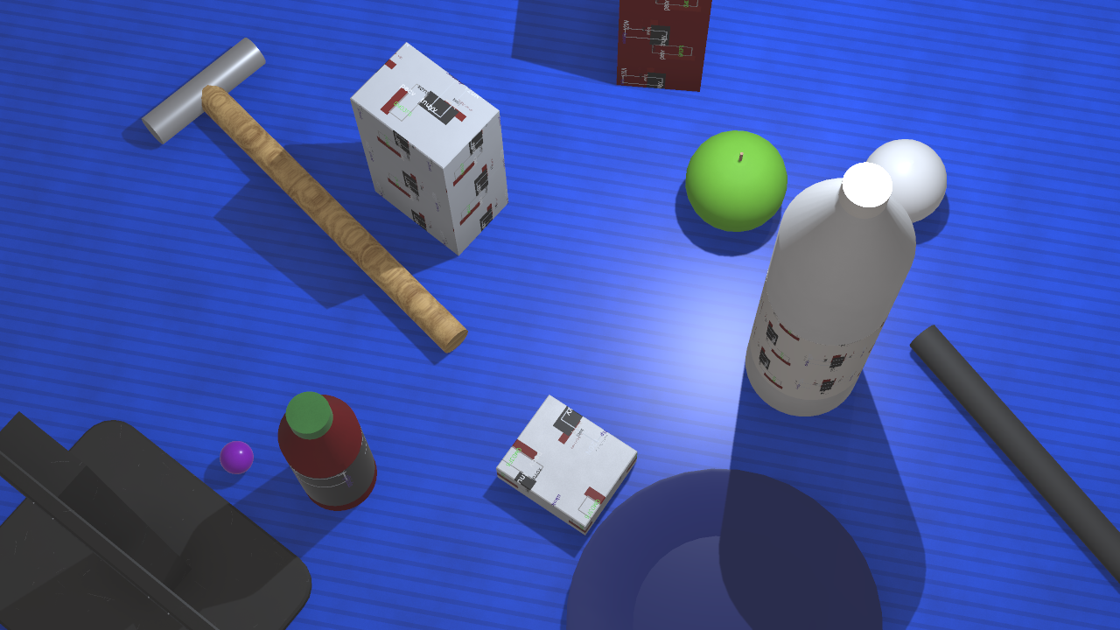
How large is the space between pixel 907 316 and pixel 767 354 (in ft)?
0.530

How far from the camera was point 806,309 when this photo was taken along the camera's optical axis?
1045 mm

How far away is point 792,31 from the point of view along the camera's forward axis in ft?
4.453

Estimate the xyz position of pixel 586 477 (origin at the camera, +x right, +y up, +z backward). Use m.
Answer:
(0.020, -0.120, -1.187)

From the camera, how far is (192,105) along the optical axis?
1.313 meters

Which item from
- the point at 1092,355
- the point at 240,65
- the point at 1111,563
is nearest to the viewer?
the point at 1111,563

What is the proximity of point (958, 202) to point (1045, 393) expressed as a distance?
0.171m

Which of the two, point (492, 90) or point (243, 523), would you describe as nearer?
point (243, 523)

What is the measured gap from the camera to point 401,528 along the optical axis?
120.2 cm

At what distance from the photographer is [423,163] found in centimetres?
116.1

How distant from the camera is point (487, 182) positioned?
4.042 feet

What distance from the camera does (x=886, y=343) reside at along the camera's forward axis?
125.1 cm

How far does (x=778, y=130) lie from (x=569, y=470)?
1.134ft

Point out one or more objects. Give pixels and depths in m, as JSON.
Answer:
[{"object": "hammer", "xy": [298, 184], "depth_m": 1.282}]

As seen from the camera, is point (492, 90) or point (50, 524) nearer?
point (50, 524)

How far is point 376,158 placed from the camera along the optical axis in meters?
1.233

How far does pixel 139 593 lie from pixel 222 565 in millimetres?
63

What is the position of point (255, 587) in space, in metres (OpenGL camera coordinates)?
(-0.224, -0.201, -1.177)
